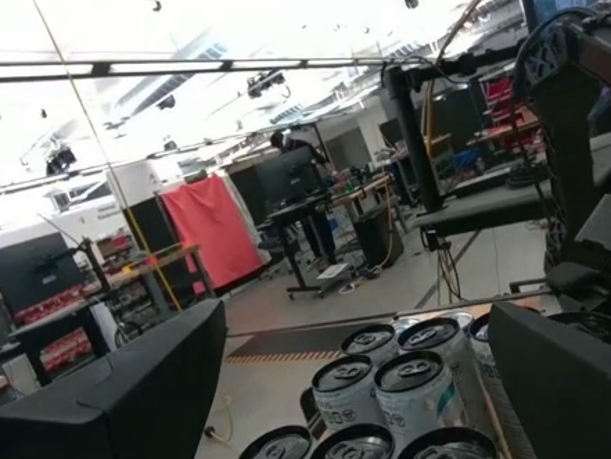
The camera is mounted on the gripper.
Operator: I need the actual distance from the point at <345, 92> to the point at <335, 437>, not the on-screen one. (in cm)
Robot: 532.3 cm
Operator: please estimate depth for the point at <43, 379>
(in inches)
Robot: 118.1 in
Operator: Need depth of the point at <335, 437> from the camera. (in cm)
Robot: 27.6 cm
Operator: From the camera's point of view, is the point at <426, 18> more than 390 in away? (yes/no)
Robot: No
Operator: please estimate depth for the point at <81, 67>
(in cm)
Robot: 282.2 cm
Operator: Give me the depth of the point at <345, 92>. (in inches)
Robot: 208.2 in
